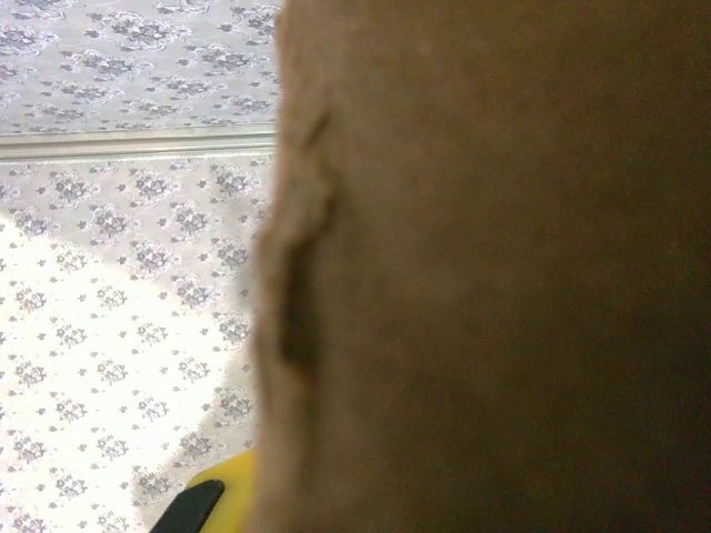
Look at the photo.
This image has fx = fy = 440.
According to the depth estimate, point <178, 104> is 57.9 cm from the camera.
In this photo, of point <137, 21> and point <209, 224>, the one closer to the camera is point <137, 21>.
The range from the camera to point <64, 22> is 39.9 cm.
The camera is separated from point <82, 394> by 67.1 cm.
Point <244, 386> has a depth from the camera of 66.8 cm.
